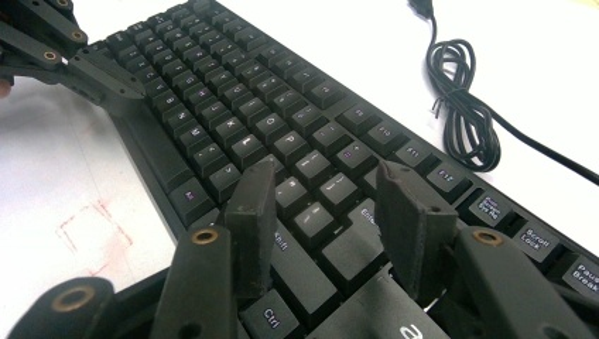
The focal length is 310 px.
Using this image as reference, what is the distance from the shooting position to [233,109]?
185 millimetres

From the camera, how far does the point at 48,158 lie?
0.664 ft

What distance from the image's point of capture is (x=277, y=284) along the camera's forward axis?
12.5cm

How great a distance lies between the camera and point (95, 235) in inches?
6.49

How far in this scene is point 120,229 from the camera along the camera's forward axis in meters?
0.17

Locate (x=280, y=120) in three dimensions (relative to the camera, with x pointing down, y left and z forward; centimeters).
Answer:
(-2.8, 1.0, 17.2)

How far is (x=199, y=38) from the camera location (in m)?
0.24

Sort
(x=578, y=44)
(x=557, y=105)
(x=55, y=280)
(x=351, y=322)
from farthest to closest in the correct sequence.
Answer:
(x=578, y=44) > (x=557, y=105) > (x=55, y=280) > (x=351, y=322)

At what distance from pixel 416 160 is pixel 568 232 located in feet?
0.26

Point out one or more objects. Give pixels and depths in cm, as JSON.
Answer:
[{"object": "keyboard", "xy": [233, 106], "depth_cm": 18.5}]

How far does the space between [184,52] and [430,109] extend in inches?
7.10

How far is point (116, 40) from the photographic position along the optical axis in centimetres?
25.2

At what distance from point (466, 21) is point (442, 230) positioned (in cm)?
25.7

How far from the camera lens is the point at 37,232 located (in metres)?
0.17

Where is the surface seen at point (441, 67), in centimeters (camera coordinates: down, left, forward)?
(-7.2, -9.9, 21.2)

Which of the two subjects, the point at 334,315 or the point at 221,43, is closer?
the point at 334,315

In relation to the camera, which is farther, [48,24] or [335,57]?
[335,57]

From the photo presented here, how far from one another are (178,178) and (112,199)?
0.169ft
